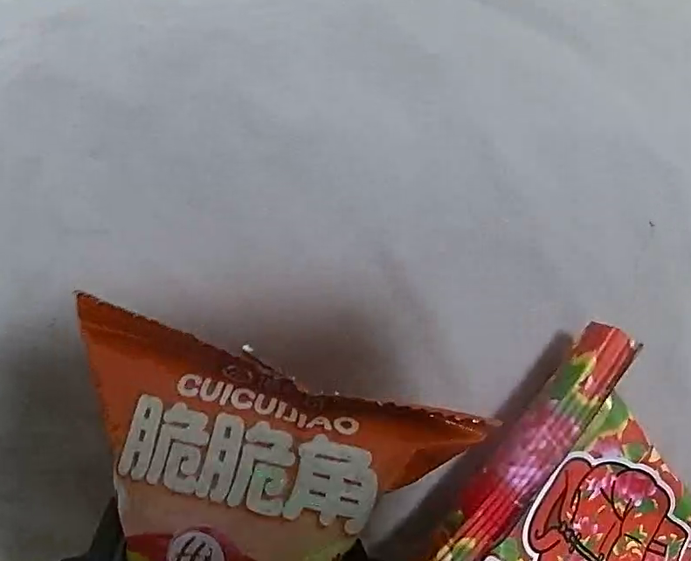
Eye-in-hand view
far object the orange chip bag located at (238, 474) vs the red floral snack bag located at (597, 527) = red floral snack bag
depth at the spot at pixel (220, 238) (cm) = 12.4
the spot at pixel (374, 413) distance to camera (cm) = 9.1
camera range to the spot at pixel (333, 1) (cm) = 12.7
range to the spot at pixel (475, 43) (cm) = 13.2
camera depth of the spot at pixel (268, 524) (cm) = 8.3
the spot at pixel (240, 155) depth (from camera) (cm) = 12.4
